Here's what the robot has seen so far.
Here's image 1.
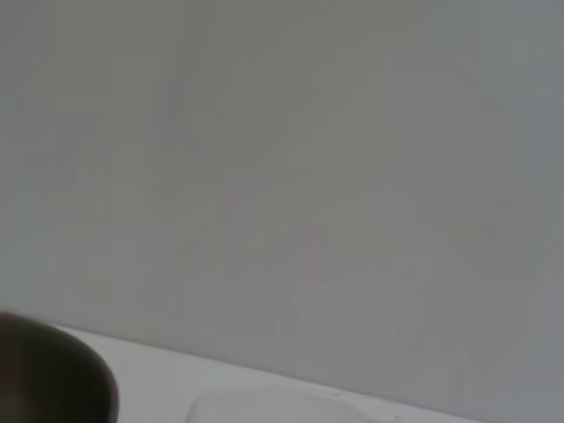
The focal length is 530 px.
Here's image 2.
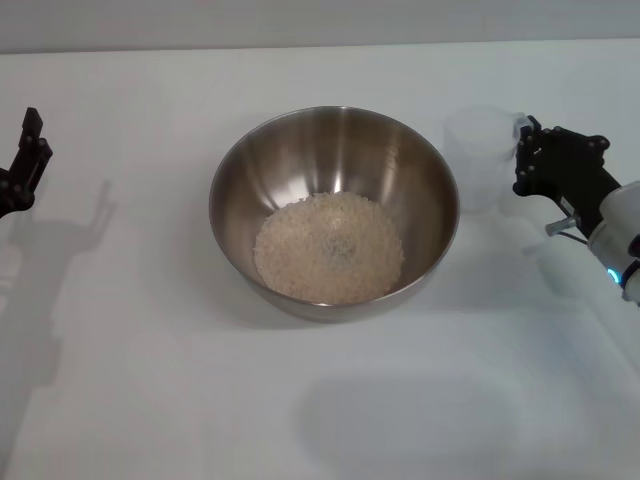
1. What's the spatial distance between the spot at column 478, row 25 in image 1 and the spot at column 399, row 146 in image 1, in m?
0.088 meters
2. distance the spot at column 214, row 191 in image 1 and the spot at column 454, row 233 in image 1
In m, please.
0.183 meters
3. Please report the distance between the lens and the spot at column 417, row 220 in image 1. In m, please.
0.374 meters
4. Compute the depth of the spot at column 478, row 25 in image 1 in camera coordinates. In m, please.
0.331 meters
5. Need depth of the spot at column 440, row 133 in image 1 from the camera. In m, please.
0.354 meters
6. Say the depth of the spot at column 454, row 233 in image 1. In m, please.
0.368 meters
